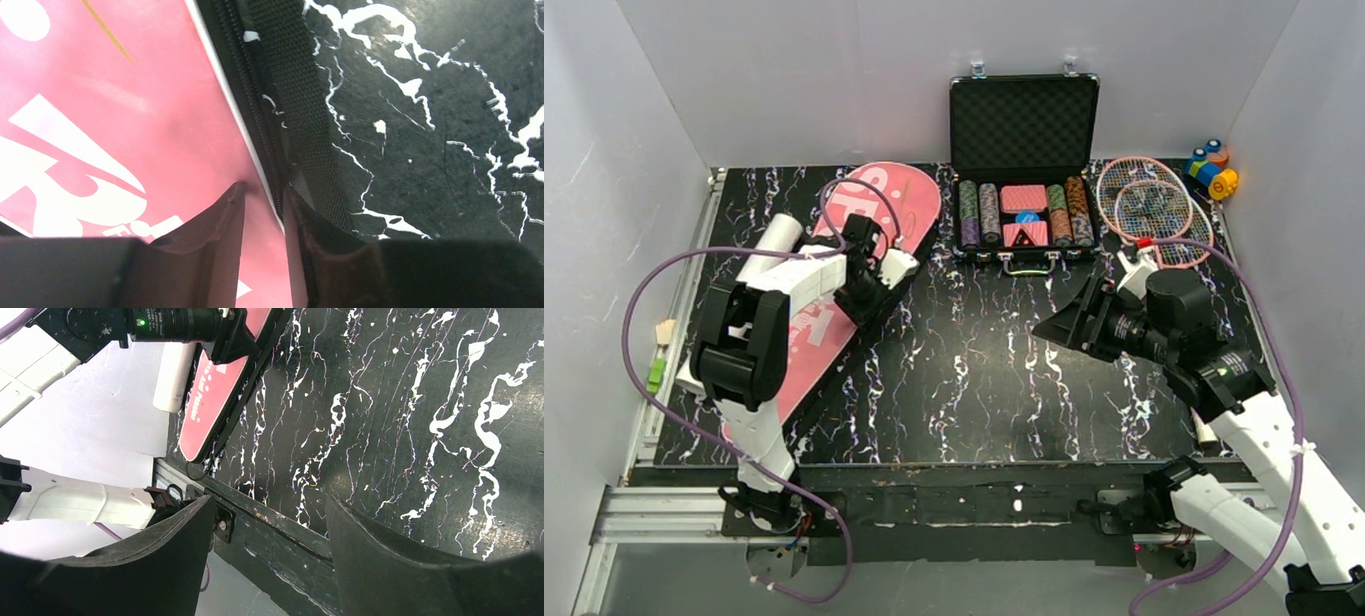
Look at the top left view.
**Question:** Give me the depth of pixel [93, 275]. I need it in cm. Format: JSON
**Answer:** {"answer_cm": 3}

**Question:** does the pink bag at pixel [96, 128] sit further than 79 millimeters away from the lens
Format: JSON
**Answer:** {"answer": true}

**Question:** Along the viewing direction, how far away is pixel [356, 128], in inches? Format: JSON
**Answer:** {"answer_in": 5}

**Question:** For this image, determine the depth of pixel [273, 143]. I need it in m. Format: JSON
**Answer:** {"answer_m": 0.14}

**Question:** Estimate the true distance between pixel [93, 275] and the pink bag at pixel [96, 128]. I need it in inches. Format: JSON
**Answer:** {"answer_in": 5}

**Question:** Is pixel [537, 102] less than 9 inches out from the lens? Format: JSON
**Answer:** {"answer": true}

